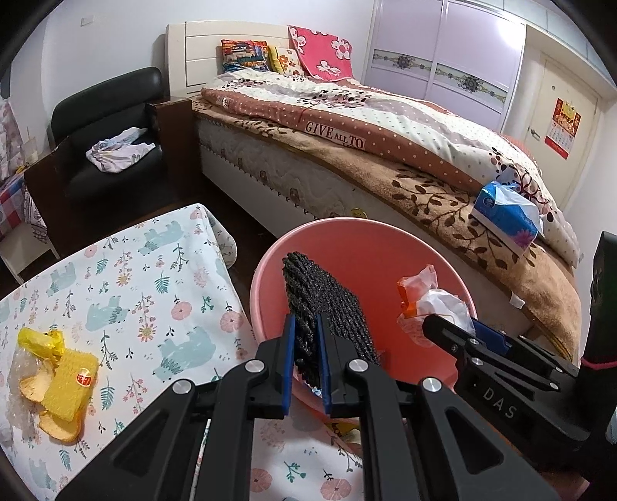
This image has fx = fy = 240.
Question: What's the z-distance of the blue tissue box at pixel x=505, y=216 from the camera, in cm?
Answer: 30.0cm

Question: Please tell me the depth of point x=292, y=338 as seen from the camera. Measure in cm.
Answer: 9.7cm

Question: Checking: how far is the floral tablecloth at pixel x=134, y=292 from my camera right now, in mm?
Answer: 211mm

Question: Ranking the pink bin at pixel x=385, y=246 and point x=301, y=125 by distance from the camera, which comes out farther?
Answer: point x=301, y=125

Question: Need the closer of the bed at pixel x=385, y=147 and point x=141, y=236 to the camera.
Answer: point x=141, y=236

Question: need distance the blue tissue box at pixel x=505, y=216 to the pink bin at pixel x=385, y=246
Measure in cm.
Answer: 25.5cm

